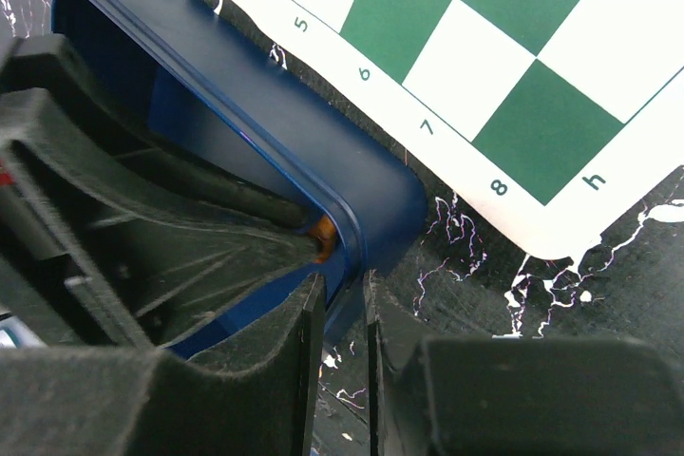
The lateral move that lines the hand up with the green-and-white board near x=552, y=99 is 0.073 m right.
The forward offset of the green-and-white board from the gripper's fingertips along the tool axis is 0.043 m.
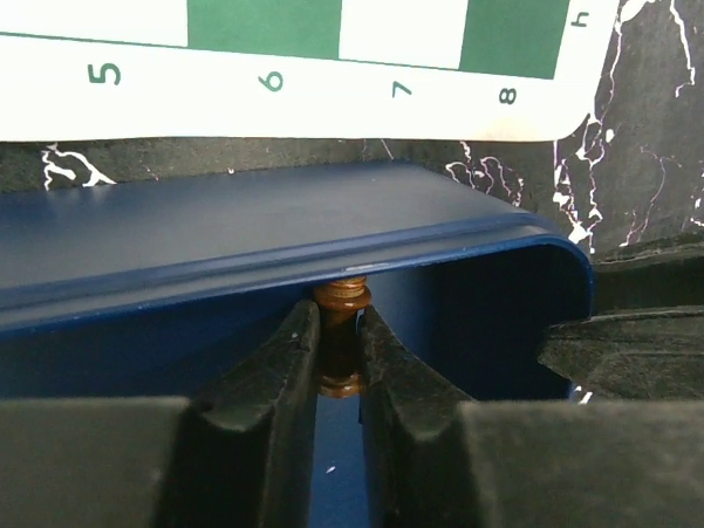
The lateral move that lines the hand up with the green-and-white board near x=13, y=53 is 0.063 m left.
The forward offset of the green-and-white board from the gripper's fingertips along the tool axis is 0.012 m.
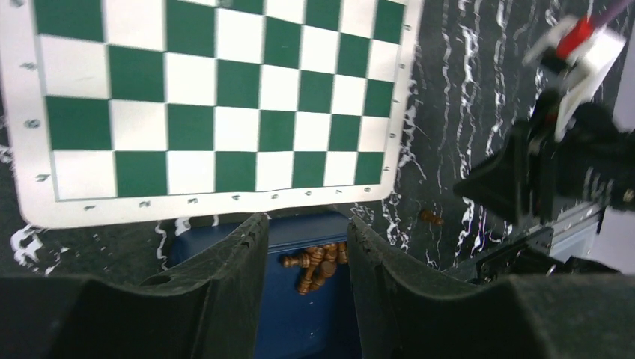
The lateral move that lines the hand up with the board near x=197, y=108 is 0.088 m left.
The forward offset of the board from the gripper's fingertips along the tool axis is 0.127 m.
